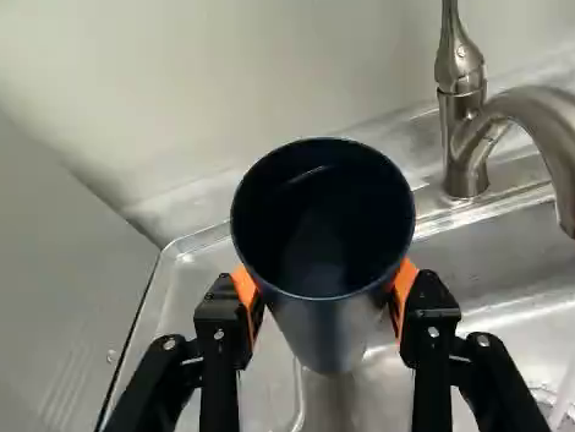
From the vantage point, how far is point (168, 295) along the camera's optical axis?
48.1 centimetres

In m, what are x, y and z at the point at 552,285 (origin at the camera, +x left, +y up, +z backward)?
(-0.411, -0.110, -0.409)

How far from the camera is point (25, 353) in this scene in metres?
0.310

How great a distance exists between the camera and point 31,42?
1.182ft

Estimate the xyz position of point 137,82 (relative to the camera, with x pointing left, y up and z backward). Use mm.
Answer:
(189, 171, -392)

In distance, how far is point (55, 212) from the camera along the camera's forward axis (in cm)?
37.5

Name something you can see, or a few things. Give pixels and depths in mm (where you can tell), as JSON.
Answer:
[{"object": "partly hidden rectangular metal tray", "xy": [269, 403], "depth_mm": 304}, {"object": "tapered black cup", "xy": [335, 318]}]

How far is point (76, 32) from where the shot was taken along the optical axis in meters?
0.353

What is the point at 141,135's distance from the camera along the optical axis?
44.4cm

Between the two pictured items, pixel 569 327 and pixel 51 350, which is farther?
pixel 569 327

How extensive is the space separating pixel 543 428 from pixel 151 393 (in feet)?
0.419

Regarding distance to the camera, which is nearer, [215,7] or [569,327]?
[215,7]

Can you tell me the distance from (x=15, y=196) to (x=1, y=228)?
0.038 m

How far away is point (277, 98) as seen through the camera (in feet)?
1.317

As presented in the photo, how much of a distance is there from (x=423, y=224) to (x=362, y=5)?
0.277m

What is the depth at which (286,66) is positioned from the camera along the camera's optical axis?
1.223ft

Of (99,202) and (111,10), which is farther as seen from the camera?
(99,202)

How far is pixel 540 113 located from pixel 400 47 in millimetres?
251
